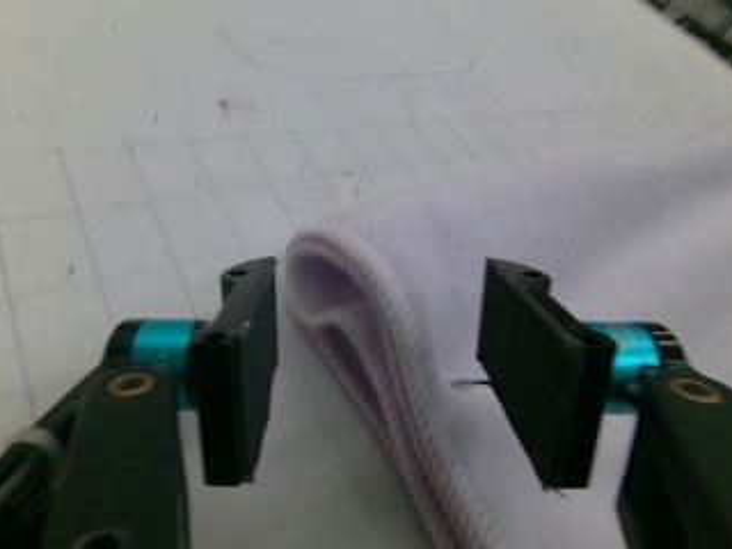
Measured from the camera, point (449,94) is 10 inches away.
Seen from the camera, point (284,412) lies at a depth of 5 inches.
Looking at point (438,431) and point (296,298), what sits nearer the lens is point (438,431).
As far as I can tell, point (33,490) is 2 inches from the camera.
Along the camera's viewing axis, point (325,168) is 7 inches out.
Relative to the camera, point (53,170) sits at a depth of 5 inches.
Point (284,412) lies at a distance from point (296,298) of about 1 inch.
